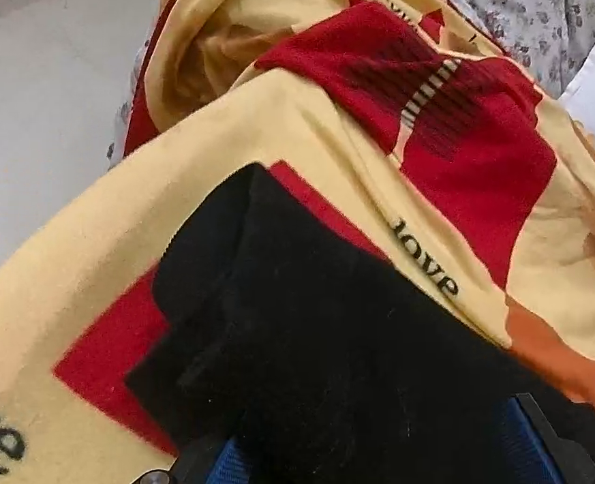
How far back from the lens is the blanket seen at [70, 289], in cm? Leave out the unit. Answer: 14.2
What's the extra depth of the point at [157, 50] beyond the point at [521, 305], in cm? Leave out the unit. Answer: 10.4
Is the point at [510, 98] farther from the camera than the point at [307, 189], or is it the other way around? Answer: point at [510, 98]
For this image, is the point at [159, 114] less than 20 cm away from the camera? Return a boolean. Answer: False
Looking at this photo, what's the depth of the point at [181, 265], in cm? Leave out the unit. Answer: 15.4
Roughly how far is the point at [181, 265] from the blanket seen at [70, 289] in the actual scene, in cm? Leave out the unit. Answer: 4.5
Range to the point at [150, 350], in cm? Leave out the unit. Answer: 14.9
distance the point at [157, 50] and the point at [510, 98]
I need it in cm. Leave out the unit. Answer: 33.9
